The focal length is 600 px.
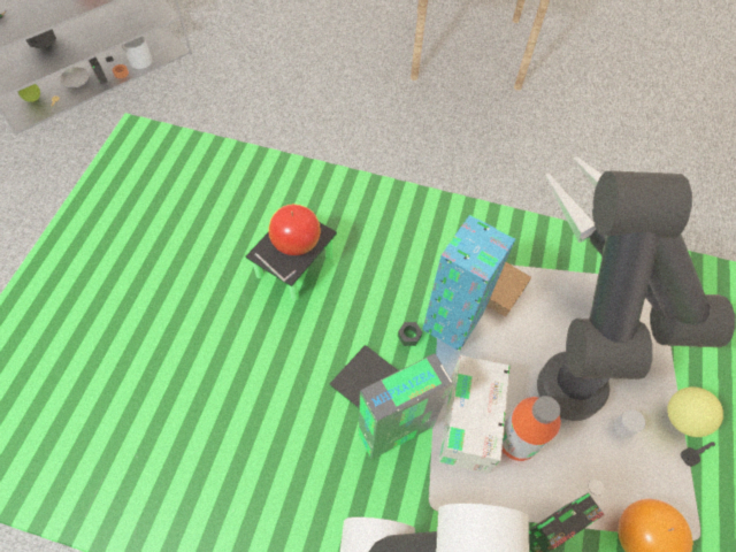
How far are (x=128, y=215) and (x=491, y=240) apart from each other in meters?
0.615

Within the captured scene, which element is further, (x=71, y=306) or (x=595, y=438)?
(x=71, y=306)

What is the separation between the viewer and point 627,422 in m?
0.811

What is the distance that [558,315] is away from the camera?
924 mm

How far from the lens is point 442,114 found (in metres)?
2.112

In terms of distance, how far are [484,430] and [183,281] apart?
0.510m

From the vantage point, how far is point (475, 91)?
2.175m

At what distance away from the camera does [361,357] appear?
877mm

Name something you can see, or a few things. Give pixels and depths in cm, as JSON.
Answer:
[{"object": "key", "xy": [695, 454], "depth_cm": 81.8}, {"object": "nut", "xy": [412, 328], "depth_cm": 89.9}, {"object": "box", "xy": [403, 405], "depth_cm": 66.0}]

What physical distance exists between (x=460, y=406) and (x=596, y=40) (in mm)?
2055

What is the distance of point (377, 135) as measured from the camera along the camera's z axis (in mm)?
2055

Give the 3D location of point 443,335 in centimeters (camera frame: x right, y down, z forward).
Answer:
(11.1, 8.7, 87.8)

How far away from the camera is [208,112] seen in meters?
2.087

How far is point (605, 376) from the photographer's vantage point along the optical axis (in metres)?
0.718

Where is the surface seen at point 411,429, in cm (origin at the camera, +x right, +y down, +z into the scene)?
(5.6, 19.8, 77.1)

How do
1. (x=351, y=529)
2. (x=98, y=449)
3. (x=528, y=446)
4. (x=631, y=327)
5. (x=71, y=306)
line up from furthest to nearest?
(x=71, y=306), (x=98, y=449), (x=528, y=446), (x=631, y=327), (x=351, y=529)

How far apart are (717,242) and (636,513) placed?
4.700 feet

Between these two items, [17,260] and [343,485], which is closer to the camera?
[343,485]
